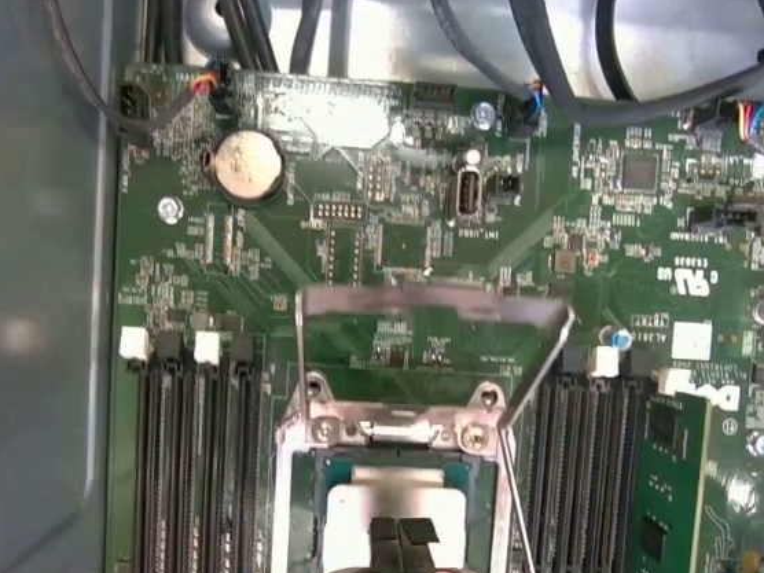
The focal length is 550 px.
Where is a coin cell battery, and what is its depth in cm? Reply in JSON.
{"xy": [248, 164], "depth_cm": 16.3}
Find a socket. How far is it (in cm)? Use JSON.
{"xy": [290, 465], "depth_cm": 17.2}
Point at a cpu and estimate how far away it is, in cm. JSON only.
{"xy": [390, 495], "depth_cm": 16.3}
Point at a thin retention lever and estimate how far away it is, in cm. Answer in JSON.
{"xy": [514, 498], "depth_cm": 17.6}
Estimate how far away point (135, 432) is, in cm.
16.9
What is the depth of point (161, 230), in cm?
16.8
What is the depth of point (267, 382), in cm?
17.2
